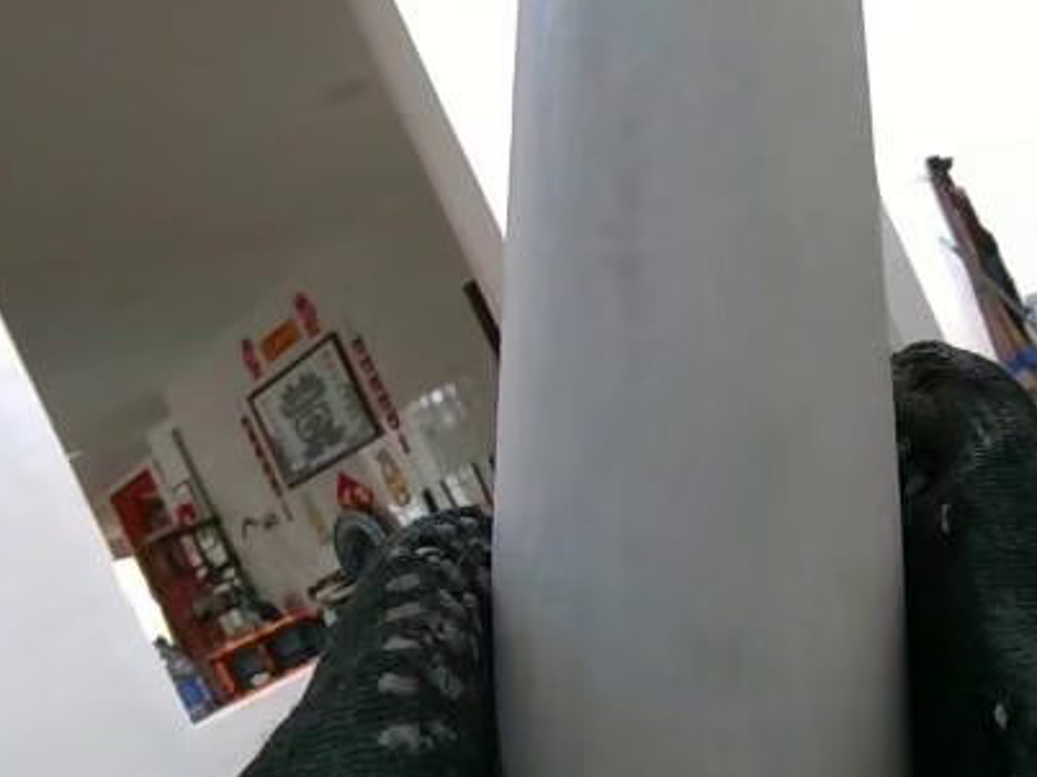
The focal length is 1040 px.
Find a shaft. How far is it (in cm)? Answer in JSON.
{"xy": [703, 510], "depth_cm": 6.8}
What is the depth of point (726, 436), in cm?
6.9
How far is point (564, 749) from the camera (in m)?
0.070
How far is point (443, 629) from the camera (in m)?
0.073
